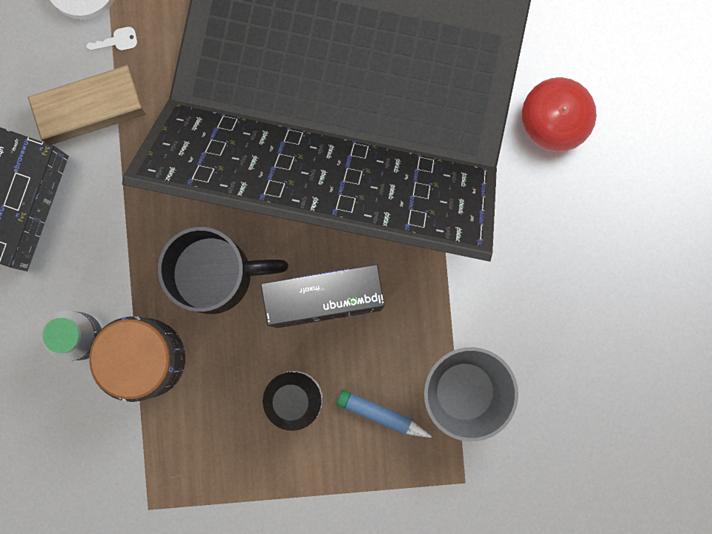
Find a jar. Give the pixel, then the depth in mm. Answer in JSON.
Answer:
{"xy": [136, 358], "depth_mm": 1368}

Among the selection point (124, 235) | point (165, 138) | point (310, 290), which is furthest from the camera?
point (124, 235)

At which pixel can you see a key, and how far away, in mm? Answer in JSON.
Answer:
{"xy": [117, 40], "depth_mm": 1495}

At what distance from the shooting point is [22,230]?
1.42 meters

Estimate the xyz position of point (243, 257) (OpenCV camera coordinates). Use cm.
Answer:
(-9.8, -0.8, 142.6)

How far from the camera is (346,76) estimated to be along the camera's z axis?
148.4 centimetres

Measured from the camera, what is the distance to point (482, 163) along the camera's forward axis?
1.48 m

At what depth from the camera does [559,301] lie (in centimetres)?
148.8

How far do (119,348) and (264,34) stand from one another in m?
0.32

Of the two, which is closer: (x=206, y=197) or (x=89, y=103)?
(x=206, y=197)

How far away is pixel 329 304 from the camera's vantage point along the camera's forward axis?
1307mm

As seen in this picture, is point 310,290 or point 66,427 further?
point 66,427

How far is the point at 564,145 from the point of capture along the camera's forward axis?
4.757 ft

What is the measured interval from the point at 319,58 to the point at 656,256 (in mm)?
356

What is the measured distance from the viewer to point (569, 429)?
148.3 centimetres

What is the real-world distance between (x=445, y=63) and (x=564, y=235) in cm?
19.0

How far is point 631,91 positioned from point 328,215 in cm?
34.6

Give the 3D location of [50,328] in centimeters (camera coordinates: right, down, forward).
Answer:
(-25.7, 5.2, 137.9)

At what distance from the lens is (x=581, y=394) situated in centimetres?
148.4
